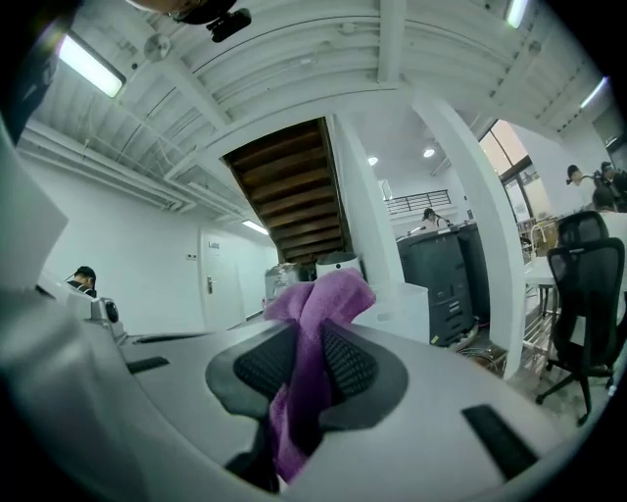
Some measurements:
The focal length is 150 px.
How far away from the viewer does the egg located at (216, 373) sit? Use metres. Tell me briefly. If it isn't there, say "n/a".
n/a
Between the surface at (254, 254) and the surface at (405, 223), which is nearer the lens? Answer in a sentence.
In this photo, of the surface at (405, 223) and the surface at (254, 254), the one closer to the camera is the surface at (254, 254).
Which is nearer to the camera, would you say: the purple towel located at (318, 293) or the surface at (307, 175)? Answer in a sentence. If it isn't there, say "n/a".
Looking at the purple towel located at (318, 293) and the surface at (307, 175), what sits nearer the lens is the purple towel located at (318, 293).
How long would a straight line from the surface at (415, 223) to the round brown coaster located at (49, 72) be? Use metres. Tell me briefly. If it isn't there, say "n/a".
n/a
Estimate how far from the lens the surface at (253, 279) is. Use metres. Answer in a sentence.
From where the picture was taken, the surface at (253, 279) is about 3.89m away.
